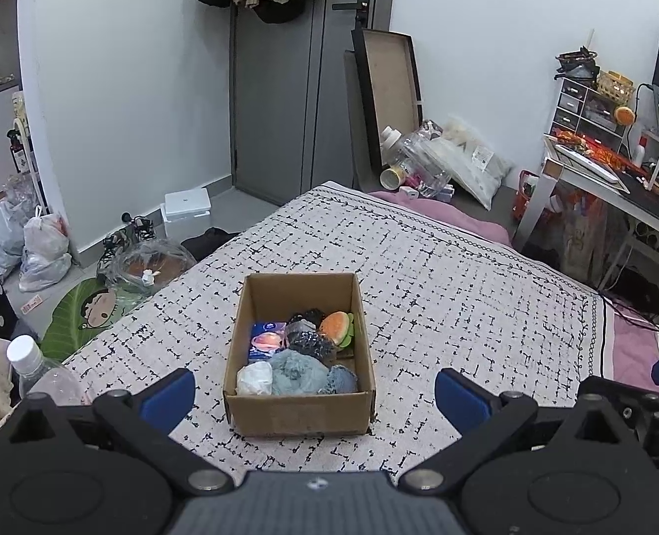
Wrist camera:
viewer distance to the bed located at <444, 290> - 635 millimetres
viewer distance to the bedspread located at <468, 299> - 619 millimetres
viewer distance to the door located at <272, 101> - 1523 millimetres
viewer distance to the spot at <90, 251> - 1281 millimetres
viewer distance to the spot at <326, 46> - 1254 millimetres
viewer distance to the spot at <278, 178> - 1722 millimetres
